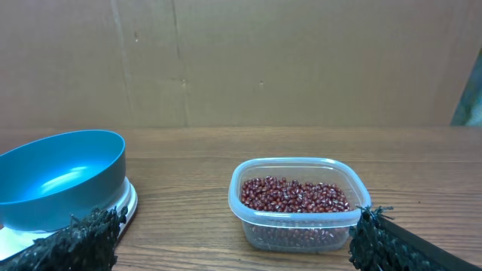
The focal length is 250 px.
After a 80 mm push forward along its pointing axis, is the end effector still shy of the scale at column 129, row 205? Format: JSON -> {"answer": true}
Looking at this frame, should the TCP go left to align with the beans at column 294, row 195? Format: JSON -> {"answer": false}
State the distance between the gripper fingertips and the bowl at column 61, row 181. I need it in mm. Format: JSON -> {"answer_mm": 382}
The tub at column 301, row 229: offset from the fingertips, in the hand frame, in mm? Format: JSON Count right and down and forward as positive. -> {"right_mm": 65, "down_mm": 127, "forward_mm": 121}
